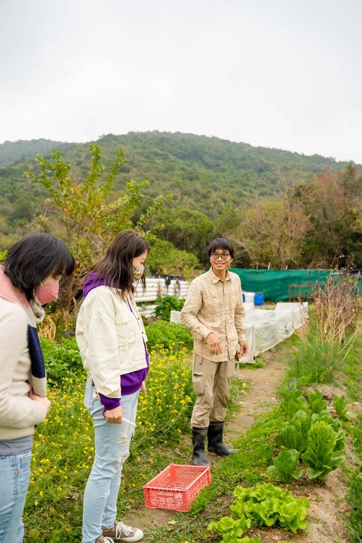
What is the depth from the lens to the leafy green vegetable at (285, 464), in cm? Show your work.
Edge pixels: (285, 448), (285, 483)
Physical size across the view ≈ 24.6 cm
Size in pixels = 483 − 448 = 35 px
Focal length ≈ 480 px
Depth = focal length × physical size ÷ size in pixels = 480 × 24.6 ÷ 35 = 337.4 cm
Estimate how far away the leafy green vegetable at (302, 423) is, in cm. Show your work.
Edge pixels: (294, 414), (309, 429)
Physical size across the view ≈ 16.7 cm
Size in pixels = √((309 − 294)² + (429 − 414)²) = 21 px
Depth = focal length × physical size ÷ size in pixels = 480 × 16.7 ÷ 21 = 381.7 cm
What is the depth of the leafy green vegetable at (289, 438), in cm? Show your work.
Edge pixels: (277, 435), (306, 445)
Physical size across the view ≈ 23.7 cm
Size in pixels = √((306 − 277)² + (445 − 435)²) = 31 px
Depth = focal length × physical size ÷ size in pixels = 480 × 23.7 ÷ 31 = 367.0 cm
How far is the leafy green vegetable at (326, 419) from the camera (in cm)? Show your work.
Edge pixels: (311, 415), (340, 426)
Physical size across the view ≈ 26.1 cm
Size in pixels = √((340 − 311)² + (426 − 415)²) = 31 px
Depth = focal length × physical size ÷ size in pixels = 480 × 26.1 ÷ 31 = 404.1 cm
